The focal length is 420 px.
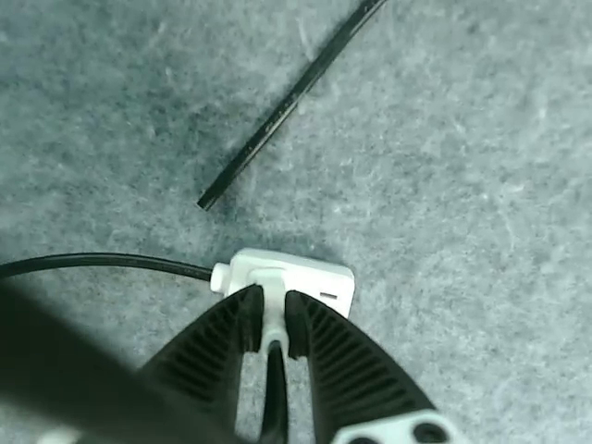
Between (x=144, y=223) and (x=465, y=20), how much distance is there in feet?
0.475

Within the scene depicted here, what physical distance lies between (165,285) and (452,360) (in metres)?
0.127

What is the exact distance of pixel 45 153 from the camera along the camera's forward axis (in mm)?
165

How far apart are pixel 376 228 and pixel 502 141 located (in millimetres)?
58

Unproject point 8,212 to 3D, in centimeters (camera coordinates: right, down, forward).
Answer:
(-12.2, -0.4, 17.2)

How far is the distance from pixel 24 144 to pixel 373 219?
0.463ft

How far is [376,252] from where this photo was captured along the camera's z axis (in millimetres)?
170

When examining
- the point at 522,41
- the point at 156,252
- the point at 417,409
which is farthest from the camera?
the point at 156,252

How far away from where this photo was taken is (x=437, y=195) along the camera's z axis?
16.4cm

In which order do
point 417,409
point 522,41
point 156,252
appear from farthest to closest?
point 156,252
point 522,41
point 417,409

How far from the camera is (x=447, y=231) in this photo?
16.7 cm

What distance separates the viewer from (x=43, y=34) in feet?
0.513

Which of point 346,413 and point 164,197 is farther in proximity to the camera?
point 164,197

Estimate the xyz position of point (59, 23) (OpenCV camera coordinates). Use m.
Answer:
(-0.092, -0.074, 0.155)

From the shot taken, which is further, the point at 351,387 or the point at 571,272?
the point at 571,272

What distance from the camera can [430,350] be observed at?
0.590 feet

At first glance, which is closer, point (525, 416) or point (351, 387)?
point (351, 387)

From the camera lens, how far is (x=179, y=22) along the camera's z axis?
15.4cm

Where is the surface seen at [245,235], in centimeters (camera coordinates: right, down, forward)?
(-2.5, 0.5, 17.1)

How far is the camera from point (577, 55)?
152 mm

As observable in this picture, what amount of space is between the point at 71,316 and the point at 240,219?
3.46 inches

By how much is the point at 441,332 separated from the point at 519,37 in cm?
11.8

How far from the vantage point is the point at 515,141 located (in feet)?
0.521
